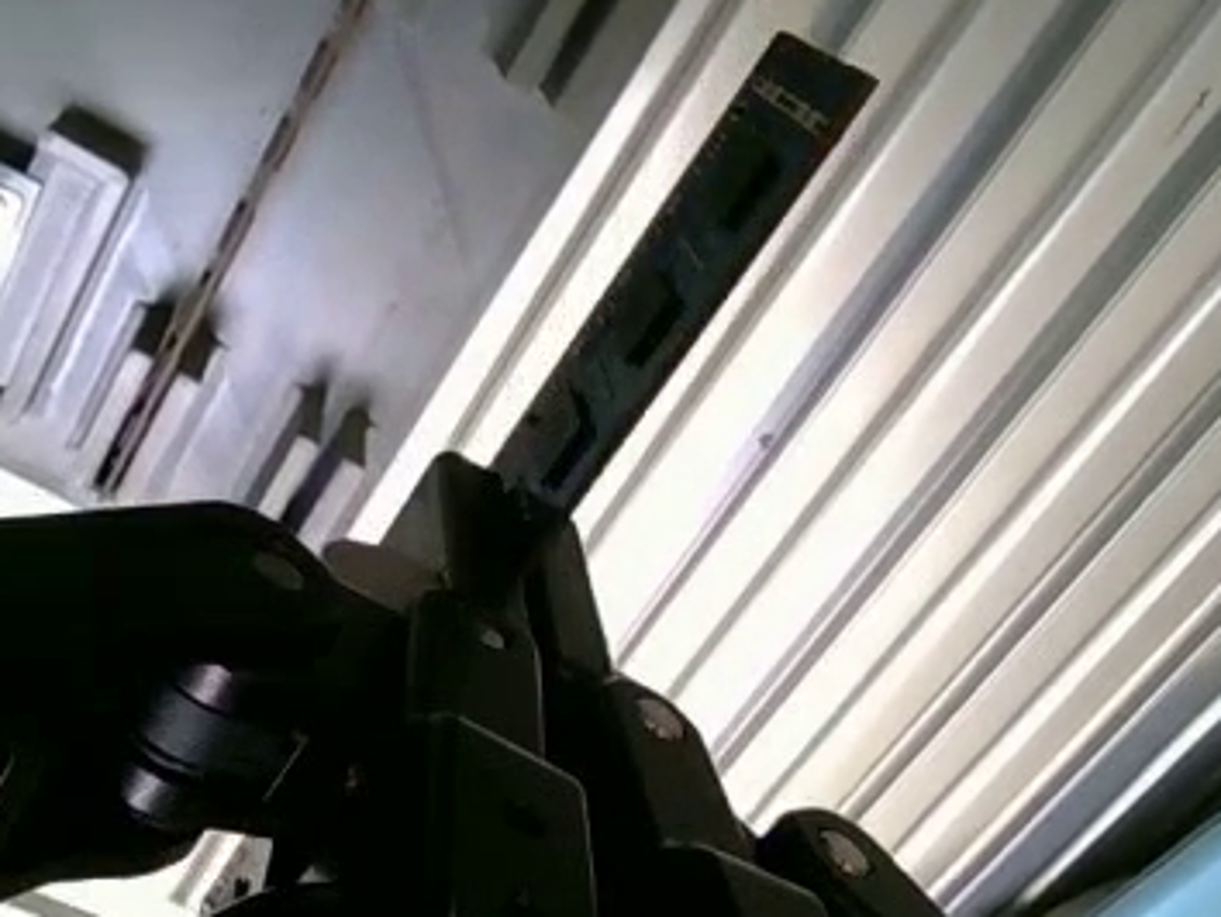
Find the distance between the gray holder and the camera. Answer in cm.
25.7 cm
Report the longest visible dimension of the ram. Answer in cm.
5.2 cm
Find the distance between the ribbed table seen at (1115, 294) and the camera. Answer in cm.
28.0 cm
